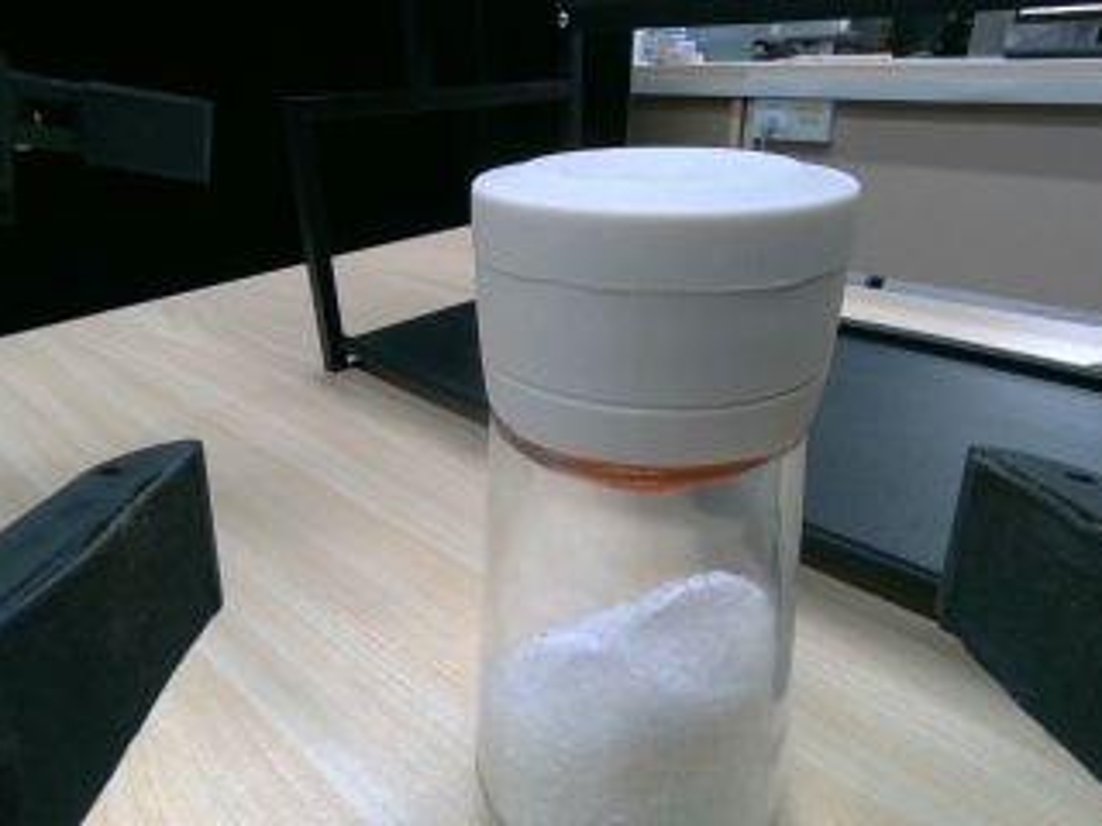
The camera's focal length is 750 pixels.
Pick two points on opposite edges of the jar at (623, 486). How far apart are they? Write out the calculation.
Actual size: about 5.3 cm
Opposite edges: (487, 486), (800, 486)
Size in the image = 800 - 487 = 313 px
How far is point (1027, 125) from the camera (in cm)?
133.2
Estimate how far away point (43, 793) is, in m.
0.062
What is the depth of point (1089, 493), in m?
0.078
